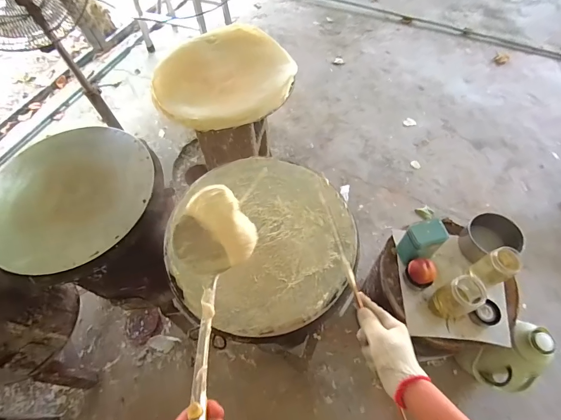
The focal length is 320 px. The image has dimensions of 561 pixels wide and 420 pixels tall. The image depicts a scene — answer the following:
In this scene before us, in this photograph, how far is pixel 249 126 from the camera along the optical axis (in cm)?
91.9

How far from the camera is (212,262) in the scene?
0.476m

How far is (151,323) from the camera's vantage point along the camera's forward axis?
1.388 meters

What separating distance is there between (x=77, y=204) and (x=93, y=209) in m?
0.037

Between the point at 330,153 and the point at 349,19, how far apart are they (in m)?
1.343

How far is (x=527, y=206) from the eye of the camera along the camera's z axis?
1.608m

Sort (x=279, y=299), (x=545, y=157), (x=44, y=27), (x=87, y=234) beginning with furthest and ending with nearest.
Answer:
(x=545, y=157), (x=44, y=27), (x=87, y=234), (x=279, y=299)

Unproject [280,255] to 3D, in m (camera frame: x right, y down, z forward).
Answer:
(-0.001, 0.090, 0.651)

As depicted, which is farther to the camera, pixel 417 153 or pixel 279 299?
pixel 417 153

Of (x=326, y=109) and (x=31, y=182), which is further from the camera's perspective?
(x=326, y=109)

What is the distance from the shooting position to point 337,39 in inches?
88.54

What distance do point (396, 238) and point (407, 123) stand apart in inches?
45.76

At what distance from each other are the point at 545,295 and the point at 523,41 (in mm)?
1743

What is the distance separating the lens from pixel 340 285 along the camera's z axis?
63.4cm

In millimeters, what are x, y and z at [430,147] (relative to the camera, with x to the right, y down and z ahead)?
(849, -355, 1820)

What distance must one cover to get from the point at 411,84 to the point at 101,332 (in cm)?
215.4

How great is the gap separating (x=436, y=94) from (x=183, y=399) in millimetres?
2066

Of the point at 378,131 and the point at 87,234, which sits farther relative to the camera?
the point at 378,131

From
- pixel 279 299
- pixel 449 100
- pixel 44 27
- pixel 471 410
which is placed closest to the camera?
pixel 279 299

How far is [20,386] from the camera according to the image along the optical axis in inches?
51.48

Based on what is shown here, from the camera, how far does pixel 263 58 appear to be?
930 mm

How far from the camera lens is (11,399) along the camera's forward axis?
1278 mm

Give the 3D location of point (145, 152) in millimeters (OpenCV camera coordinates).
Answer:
(-336, -145, 798)
